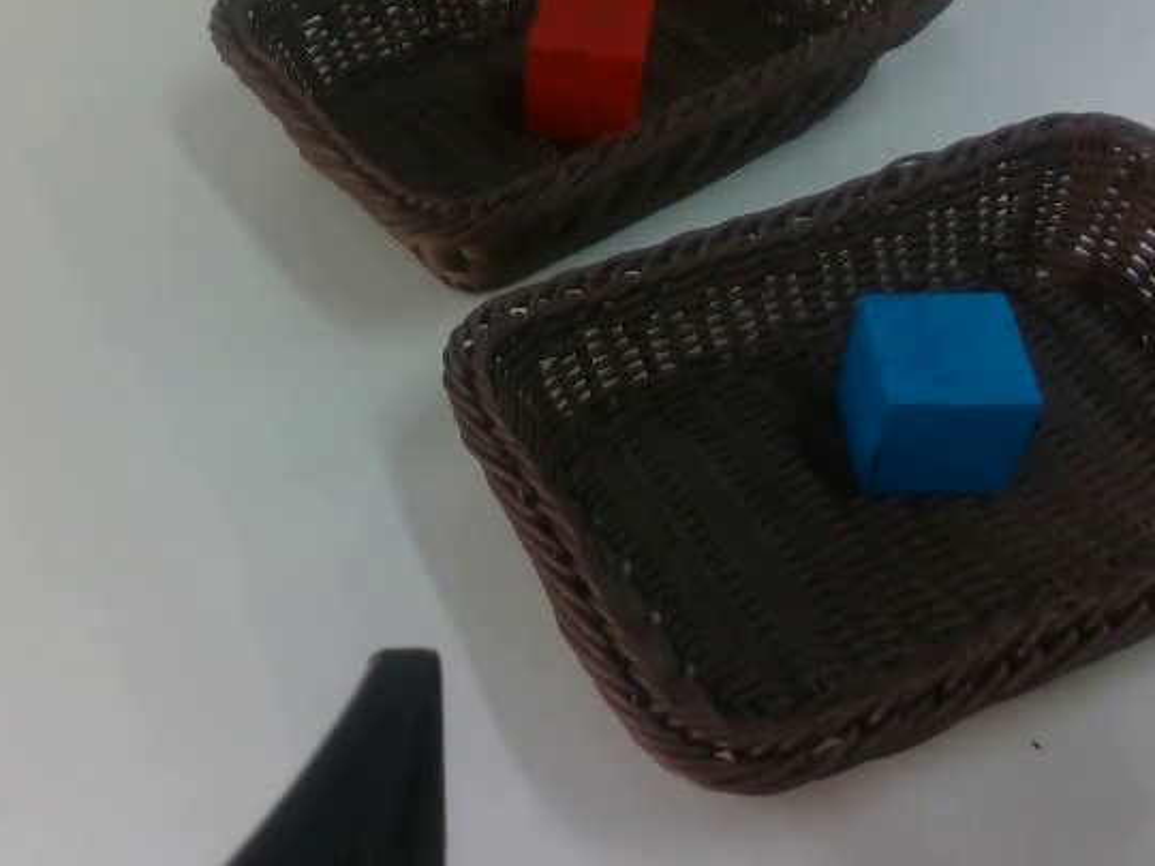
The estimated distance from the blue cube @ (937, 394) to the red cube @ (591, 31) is 21.9 centimetres.
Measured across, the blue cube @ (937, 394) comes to 6.9 centimetres.
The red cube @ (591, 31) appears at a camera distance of 54.7 centimetres.
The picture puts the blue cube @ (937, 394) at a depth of 42.3 centimetres.
